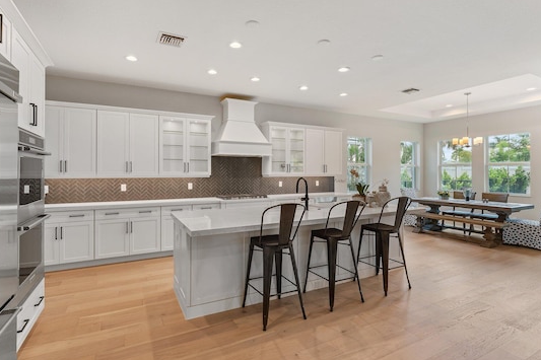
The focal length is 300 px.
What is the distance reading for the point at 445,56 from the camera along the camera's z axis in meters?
3.78

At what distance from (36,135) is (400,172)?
8207 mm

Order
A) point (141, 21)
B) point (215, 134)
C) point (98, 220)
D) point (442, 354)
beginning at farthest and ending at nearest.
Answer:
point (215, 134) → point (98, 220) → point (141, 21) → point (442, 354)

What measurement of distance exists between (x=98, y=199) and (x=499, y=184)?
28.5 ft

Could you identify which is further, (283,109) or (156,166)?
(283,109)

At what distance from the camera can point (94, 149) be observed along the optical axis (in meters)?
4.48

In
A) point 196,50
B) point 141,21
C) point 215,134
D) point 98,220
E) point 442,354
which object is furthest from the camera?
point 215,134

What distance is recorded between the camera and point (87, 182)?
4686 mm

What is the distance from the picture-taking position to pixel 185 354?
2.34 metres

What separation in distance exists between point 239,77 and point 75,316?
142 inches

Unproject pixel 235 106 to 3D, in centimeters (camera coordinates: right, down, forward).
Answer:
(-66, -139, 563)

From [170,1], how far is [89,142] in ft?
9.45

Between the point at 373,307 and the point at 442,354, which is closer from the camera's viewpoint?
the point at 442,354

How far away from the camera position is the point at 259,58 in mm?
3786

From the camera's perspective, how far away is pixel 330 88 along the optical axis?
5.25 meters

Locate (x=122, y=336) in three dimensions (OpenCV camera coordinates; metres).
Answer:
(-1.25, 1.31, 2.57)

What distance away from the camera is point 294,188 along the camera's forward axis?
6.84m

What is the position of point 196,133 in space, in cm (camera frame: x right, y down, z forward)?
(-133, -84, 531)

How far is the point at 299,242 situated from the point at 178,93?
3606 mm

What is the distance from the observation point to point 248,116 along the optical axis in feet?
18.8

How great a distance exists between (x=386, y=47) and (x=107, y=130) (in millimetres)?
4094

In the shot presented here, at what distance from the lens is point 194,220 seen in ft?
9.92

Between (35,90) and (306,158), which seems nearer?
(35,90)
